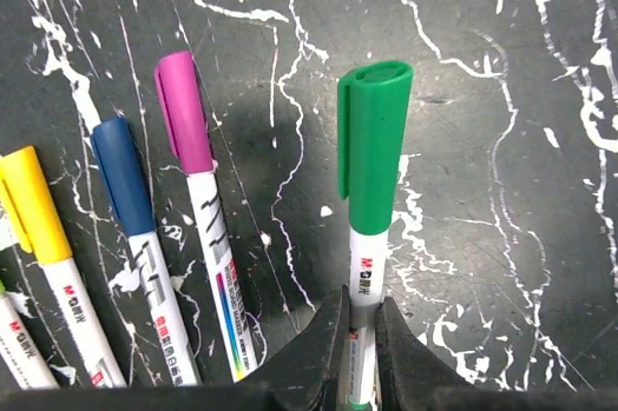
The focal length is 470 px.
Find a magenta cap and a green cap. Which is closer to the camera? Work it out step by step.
Magenta cap: at (182, 113), depth: about 16.3 cm
Green cap: at (373, 92), depth: about 8.7 cm
Depths: 8.7 < 16.3
Closer: green cap
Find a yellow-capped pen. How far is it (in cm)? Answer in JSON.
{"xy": [25, 192], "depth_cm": 15.9}
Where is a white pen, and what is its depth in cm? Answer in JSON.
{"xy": [119, 168], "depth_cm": 16.3}
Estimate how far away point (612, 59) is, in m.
0.20
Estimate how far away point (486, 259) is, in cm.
20.6
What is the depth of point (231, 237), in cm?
18.5
